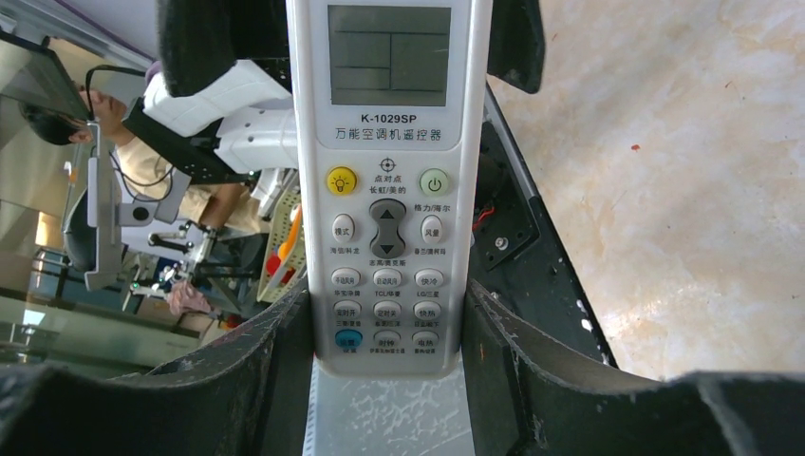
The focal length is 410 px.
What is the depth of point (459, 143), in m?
0.107
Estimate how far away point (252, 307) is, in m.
3.901
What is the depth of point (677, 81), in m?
0.326
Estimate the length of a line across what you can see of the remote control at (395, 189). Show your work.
Physical span ≈ 4.7 cm
Endpoints: (302, 189), (474, 189)
Span in the image = 474 − 302 = 172 px
